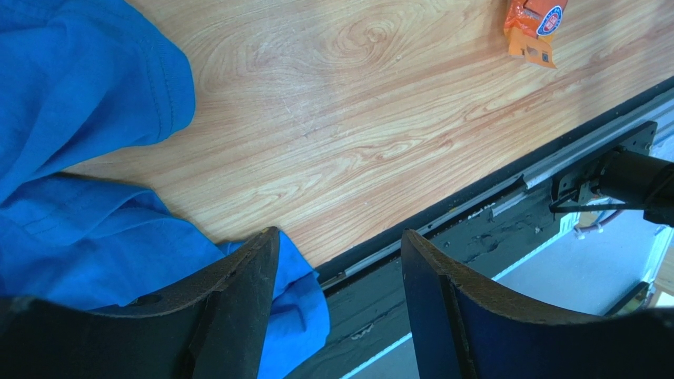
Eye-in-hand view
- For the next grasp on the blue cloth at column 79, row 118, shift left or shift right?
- left
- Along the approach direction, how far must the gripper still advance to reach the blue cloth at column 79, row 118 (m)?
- approx. 0.041 m
